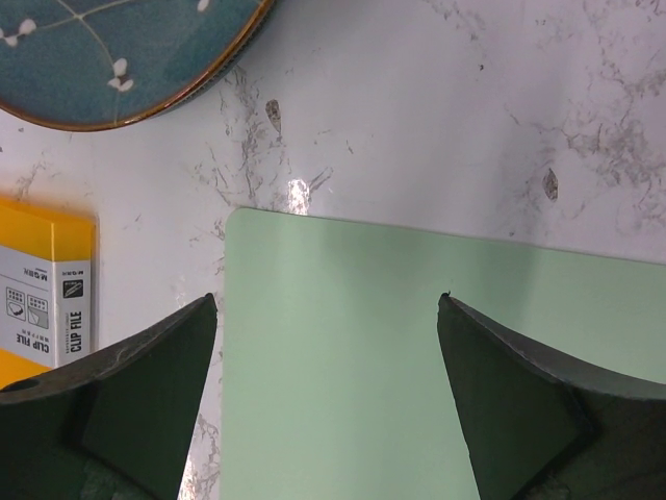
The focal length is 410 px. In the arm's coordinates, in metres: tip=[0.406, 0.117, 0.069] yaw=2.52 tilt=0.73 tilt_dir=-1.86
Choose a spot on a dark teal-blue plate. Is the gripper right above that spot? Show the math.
Dark teal-blue plate: pixel (88, 65)
Spot straight below the gripper: (357, 274)
Gap right in the picture ≈ -0.108 m
Gap up in the picture ≈ 0.095 m
Picture right, in the arm's axes = (cos(yaw), sin(yaw)) = (cos(2.52), sin(2.52)) = (-0.813, 0.582)
Picture up, in the arm's axes = (-sin(yaw), cos(yaw)) = (-0.582, -0.813)
Move = gap right × picture right + gap up × picture up = -0.108 × (-0.813, 0.582) + 0.095 × (-0.582, -0.813) = (0.033, -0.140) m
Goal = tip + move = (0.406, 0.117) + (0.033, -0.140) = (0.439, -0.023) m
Length of the move = √(0.033² + (-0.140)²) = 0.144 m
Lined up (within 0.02 m)? 0.144 ≥ 0.02, so no
